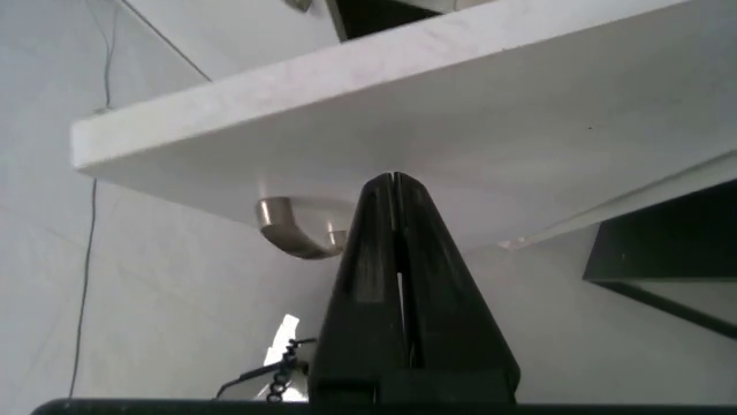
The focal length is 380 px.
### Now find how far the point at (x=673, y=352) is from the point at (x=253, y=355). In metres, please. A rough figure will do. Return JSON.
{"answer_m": 0.97}

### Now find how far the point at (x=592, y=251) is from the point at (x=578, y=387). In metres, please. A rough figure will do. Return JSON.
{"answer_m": 0.31}

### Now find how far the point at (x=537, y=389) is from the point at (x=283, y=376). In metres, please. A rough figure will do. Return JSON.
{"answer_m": 0.60}

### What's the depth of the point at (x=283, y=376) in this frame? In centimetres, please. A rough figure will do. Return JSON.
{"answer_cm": 93}

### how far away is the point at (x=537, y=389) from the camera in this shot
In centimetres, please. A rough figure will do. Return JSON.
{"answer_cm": 85}

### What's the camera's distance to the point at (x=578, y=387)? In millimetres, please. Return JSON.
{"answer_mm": 833}

